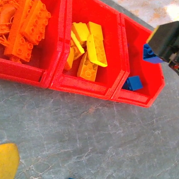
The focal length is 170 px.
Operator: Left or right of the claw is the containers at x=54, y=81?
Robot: left
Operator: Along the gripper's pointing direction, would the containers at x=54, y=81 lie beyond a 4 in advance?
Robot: yes
